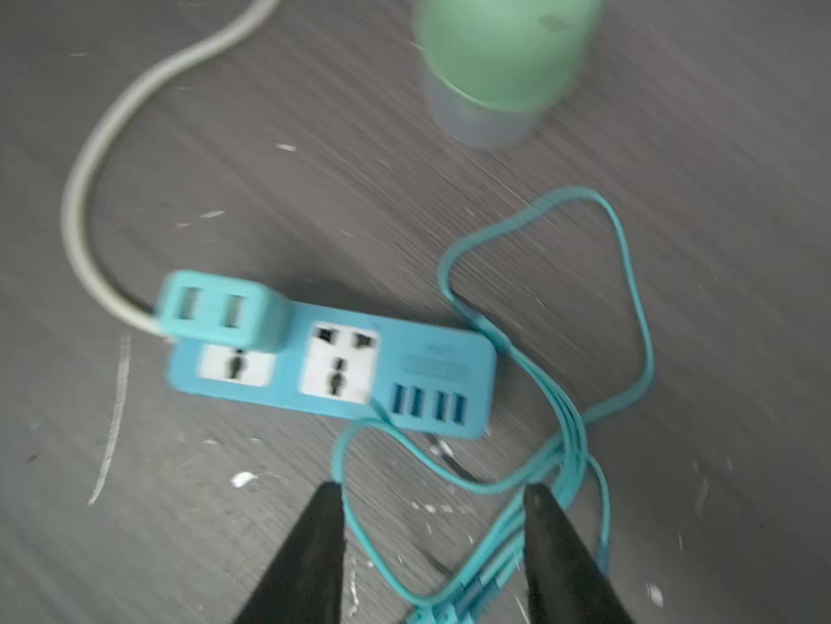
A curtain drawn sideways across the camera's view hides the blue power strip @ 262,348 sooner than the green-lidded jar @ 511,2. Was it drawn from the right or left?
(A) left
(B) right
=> A
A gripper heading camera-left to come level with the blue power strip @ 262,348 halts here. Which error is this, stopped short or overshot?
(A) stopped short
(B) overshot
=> A
